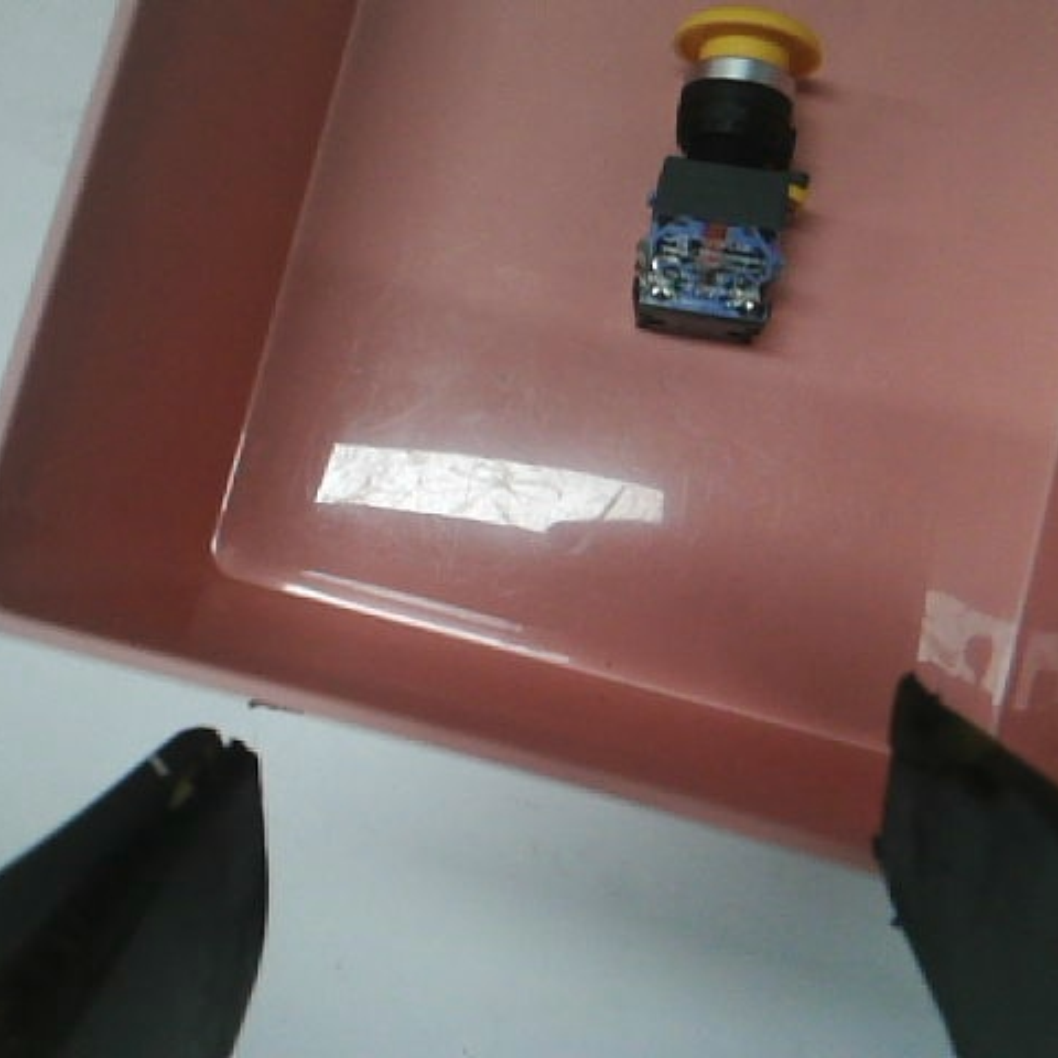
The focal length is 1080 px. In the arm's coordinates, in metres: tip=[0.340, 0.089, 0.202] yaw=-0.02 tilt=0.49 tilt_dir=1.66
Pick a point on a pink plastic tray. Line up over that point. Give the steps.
Pink plastic tray: pixel (347, 450)
Spot straight below the gripper: (604, 713)
Error right in the picture: about -0.070 m
Error up in the picture: about 0.071 m
Picture right, in the arm's axes = (cos(yaw), sin(yaw)) = (cos(-0.02), sin(-0.02)) = (1.000, -0.020)
Picture up, in the arm's axes = (-sin(yaw), cos(yaw)) = (0.020, 1.000)
Move = error right * picture right + error up * picture up = -0.070 * (1.000, -0.020) + 0.071 * (0.020, 1.000) = (-0.069, 0.072) m
Goal = tip + move = (0.340, 0.089) + (-0.069, 0.072) = (0.271, 0.161) m
Length of the move = sqrt((-0.069)^2 + 0.072^2) = 0.100 m
Lined up to begin with (within 0.02 m)? 0.100 >= 0.02, so no
